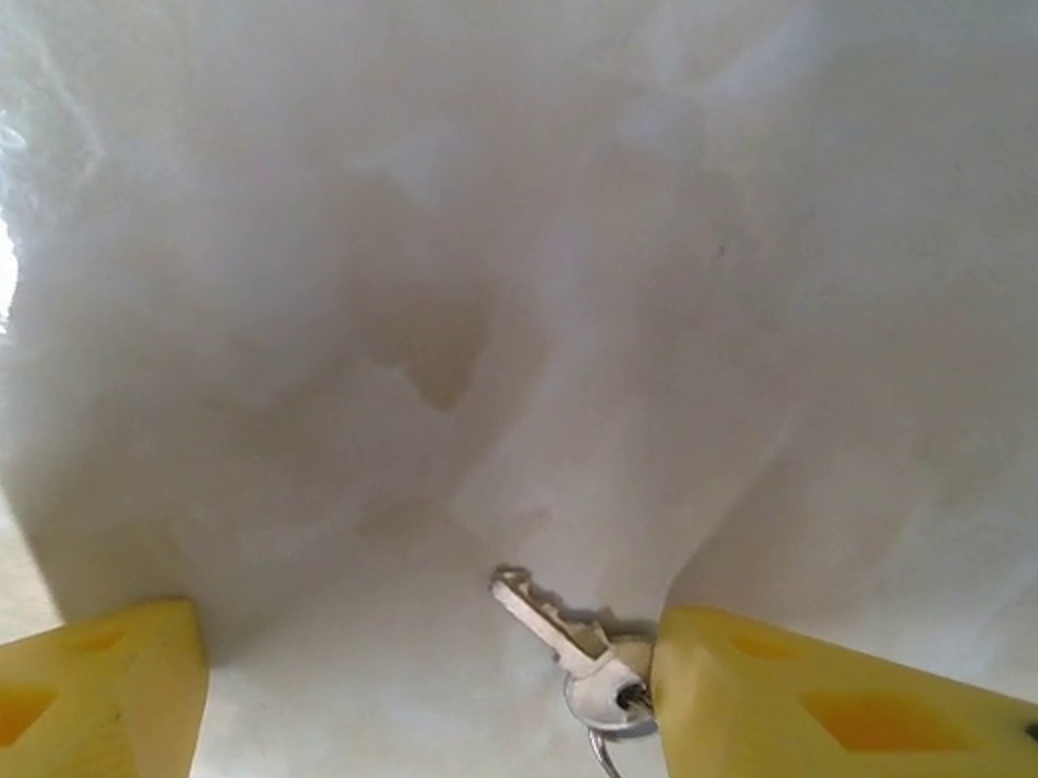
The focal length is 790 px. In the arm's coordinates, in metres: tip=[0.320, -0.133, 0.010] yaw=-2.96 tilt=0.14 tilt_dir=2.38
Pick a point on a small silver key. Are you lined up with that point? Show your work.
Small silver key: pixel (605, 667)
Going straight down, the gripper lands at: (431, 639)
Error right in the image ≈ 0.021 m
Error up in the image ≈ -0.006 m
Image right, in the arm's axes = (cos(yaw), sin(yaw)) = (cos(-2.96), sin(-2.96)) = (-0.984, -0.181)
Image up, in the arm's axes = (-sin(yaw), cos(yaw)) = (0.181, -0.984)
Move = error right × image right + error up × image up = 0.021 × (-0.984, -0.181) + (-0.006) × (0.181, -0.984) = (-0.022, 0.002) m
Goal = tip + move = (0.320, -0.133) + (-0.022, 0.002) = (0.298, -0.131) m
Distance to move = √((-0.022)² + 0.002²) = 0.022 m
Lined up (within 0.02 m)? 0.022 ≥ 0.02, so no
